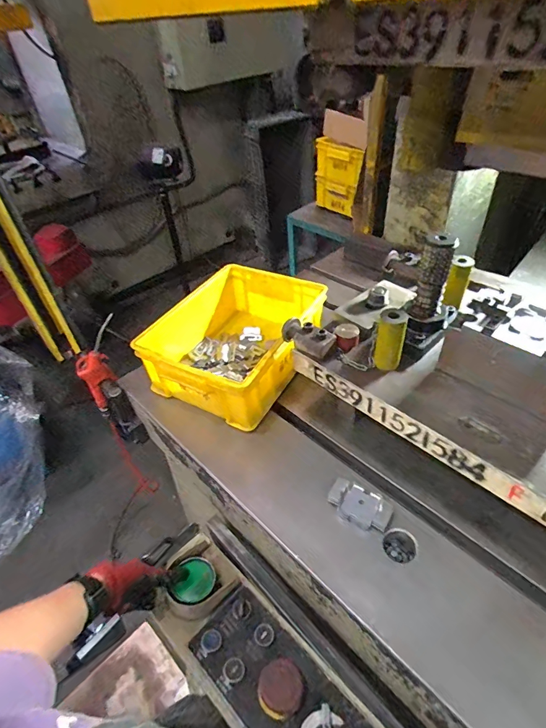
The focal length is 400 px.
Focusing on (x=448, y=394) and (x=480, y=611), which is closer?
(x=480, y=611)

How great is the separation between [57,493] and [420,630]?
177.9 centimetres

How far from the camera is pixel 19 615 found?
43.4cm

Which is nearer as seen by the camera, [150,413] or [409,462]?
[409,462]

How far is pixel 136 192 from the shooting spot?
2.126m

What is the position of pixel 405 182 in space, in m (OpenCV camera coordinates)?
(0.336, -0.462, 1.004)

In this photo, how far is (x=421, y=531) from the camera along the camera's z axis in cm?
55.5

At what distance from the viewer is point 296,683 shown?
1.792 feet

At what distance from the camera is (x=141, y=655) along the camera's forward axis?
1208 mm

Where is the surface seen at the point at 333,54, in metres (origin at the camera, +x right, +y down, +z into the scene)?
(0.067, -0.342, 0.437)

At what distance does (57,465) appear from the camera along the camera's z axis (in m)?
1.855

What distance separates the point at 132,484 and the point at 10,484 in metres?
0.487

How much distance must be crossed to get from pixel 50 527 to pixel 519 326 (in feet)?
6.373

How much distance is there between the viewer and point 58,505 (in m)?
1.775

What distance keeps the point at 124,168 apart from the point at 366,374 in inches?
72.84

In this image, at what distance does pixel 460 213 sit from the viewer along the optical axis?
3.391 ft

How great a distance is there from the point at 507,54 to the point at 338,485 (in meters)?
0.531

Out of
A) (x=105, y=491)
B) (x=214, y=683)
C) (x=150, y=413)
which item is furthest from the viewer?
(x=105, y=491)

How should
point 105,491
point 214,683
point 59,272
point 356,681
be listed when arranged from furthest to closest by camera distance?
point 59,272 > point 105,491 > point 356,681 > point 214,683

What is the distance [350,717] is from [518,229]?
1553 mm

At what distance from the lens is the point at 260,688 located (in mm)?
546

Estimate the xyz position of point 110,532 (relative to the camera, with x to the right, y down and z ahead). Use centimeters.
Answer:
(-70.9, 73.3, 172.4)

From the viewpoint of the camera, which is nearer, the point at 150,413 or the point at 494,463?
the point at 494,463
